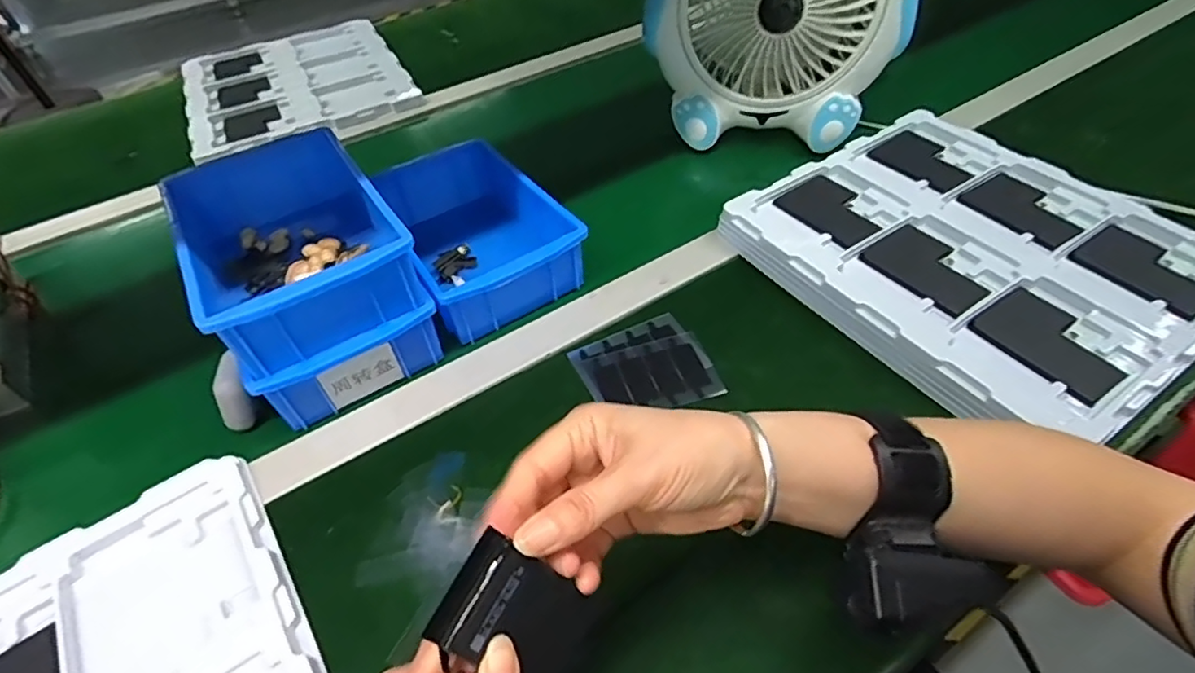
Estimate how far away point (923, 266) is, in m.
0.472
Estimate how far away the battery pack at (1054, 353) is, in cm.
42.3
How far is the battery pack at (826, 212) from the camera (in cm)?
53.1
